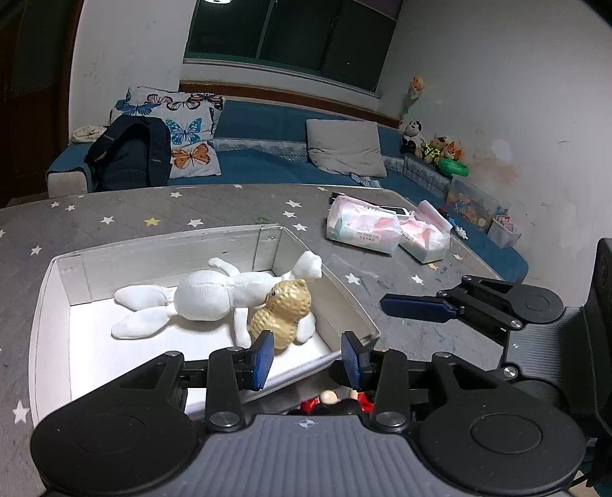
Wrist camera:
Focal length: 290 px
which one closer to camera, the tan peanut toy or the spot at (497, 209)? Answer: tan peanut toy
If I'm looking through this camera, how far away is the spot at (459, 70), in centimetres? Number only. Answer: 176
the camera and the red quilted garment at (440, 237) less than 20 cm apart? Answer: Red quilted garment not found
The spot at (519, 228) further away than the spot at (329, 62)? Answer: No
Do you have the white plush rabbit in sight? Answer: Yes
